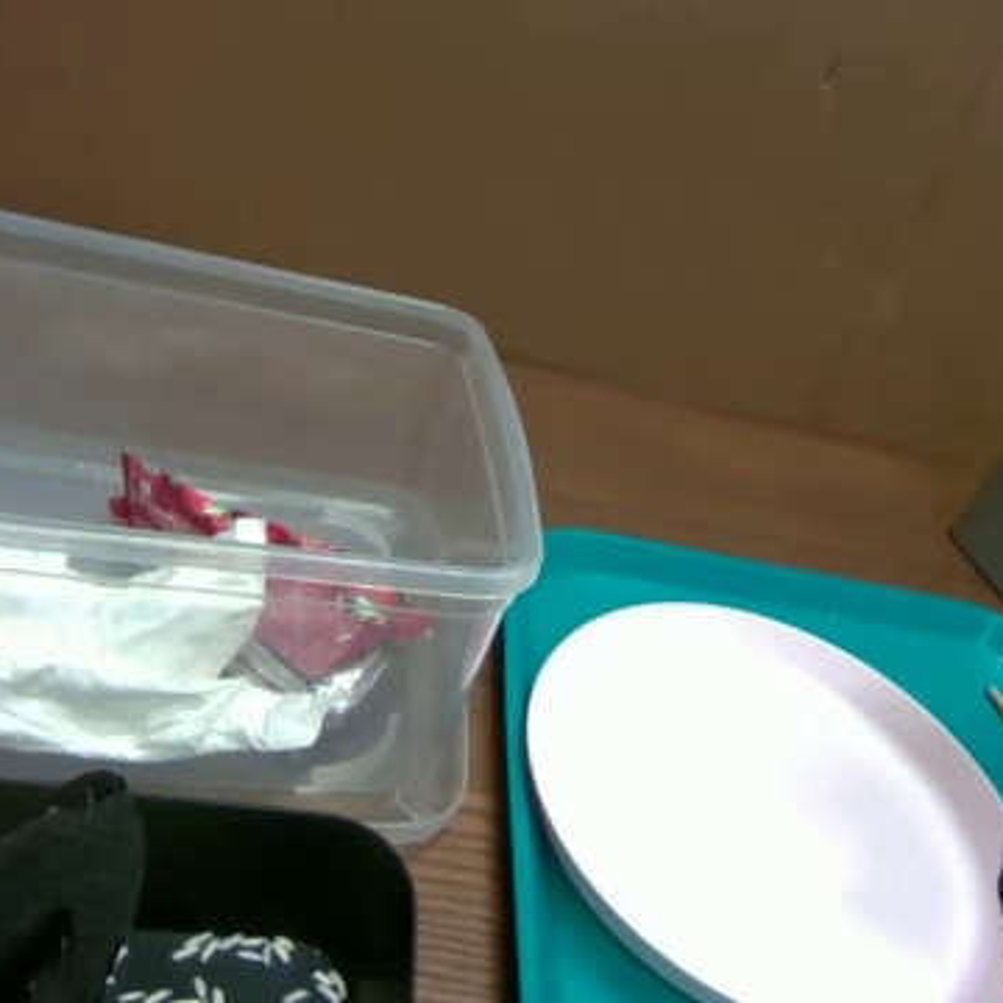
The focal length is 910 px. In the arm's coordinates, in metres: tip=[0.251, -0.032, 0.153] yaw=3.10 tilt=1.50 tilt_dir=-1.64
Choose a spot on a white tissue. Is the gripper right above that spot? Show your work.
White tissue: pixel (26, 656)
Going straight down, the gripper lands: below the image
Error right in the image ≈ -0.118 m
Error up in the image ≈ 0.127 m
Image right, in the arm's axes = (cos(yaw), sin(yaw)) = (cos(3.10), sin(3.10)) = (-0.999, 0.042)
Image up, in the arm's axes = (-sin(yaw), cos(yaw)) = (-0.042, -0.999)
Move = error right * image right + error up * image up = -0.118 * (-0.999, 0.042) + 0.127 * (-0.042, -0.999) = (0.113, -0.132) m
New position = tip + move = (0.251, -0.032) + (0.113, -0.132) = (0.364, -0.164) m
Length of the move = sqrt(0.113^2 + (-0.132)^2) = 0.174 m
Lined up (within 0.02 m)? 0.174 >= 0.02, so no
